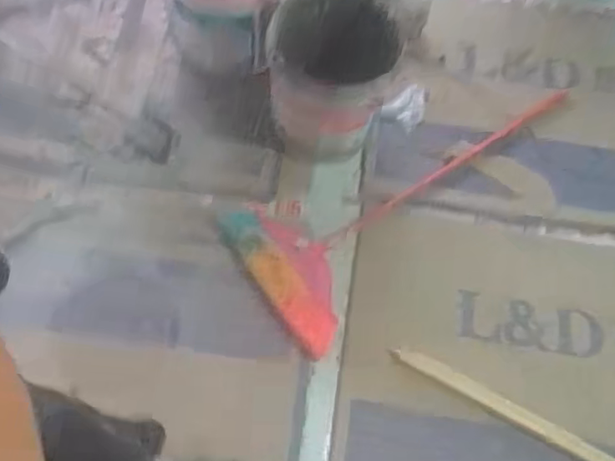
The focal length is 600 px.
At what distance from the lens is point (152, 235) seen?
1492 mm

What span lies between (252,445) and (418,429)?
1.197 feet

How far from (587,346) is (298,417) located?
27.23 inches

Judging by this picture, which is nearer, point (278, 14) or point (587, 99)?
point (278, 14)

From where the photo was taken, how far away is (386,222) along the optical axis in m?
1.510

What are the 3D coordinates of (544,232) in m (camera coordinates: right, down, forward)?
(0.591, 0.005, 1.510)

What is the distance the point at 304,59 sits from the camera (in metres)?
1.435

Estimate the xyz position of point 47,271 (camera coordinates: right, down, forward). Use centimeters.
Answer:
(-62.2, 9.7, 143.3)

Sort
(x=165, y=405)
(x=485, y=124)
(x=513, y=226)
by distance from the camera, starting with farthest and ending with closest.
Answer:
(x=485, y=124)
(x=513, y=226)
(x=165, y=405)

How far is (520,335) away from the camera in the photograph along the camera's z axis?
4.683ft

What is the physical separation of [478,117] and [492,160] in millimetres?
207

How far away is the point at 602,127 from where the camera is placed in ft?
5.247

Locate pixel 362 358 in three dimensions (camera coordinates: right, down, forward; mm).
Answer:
(124, 290, 1365)

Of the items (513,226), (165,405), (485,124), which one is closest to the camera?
(165,405)

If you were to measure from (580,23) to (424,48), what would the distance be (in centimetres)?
47.2

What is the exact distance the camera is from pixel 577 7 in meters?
1.675

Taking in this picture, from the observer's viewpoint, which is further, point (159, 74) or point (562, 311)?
point (159, 74)

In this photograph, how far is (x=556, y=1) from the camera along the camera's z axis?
167.1 centimetres

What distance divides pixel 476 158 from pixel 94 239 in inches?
38.14

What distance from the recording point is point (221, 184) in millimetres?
1571

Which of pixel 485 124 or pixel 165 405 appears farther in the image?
pixel 485 124

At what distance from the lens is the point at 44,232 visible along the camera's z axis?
1.472 metres

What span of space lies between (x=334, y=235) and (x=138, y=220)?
1.628ft
